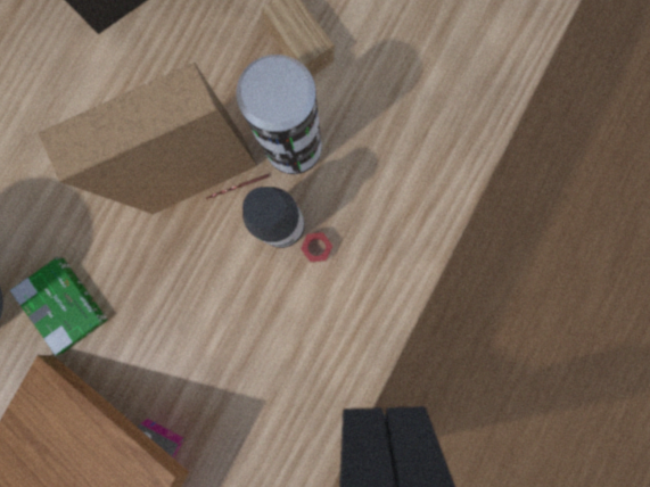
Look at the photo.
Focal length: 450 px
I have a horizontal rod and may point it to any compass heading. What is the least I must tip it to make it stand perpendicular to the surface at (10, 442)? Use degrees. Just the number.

68

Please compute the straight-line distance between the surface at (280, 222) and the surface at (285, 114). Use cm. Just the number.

8

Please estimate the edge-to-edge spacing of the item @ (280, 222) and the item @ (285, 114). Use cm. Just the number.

3

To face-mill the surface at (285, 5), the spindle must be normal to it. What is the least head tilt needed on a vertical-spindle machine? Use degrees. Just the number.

0

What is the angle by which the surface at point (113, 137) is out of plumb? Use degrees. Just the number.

90

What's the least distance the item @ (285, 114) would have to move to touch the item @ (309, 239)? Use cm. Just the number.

6

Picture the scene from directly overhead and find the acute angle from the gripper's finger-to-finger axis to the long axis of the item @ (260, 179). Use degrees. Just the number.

20

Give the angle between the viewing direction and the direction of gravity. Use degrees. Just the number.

5

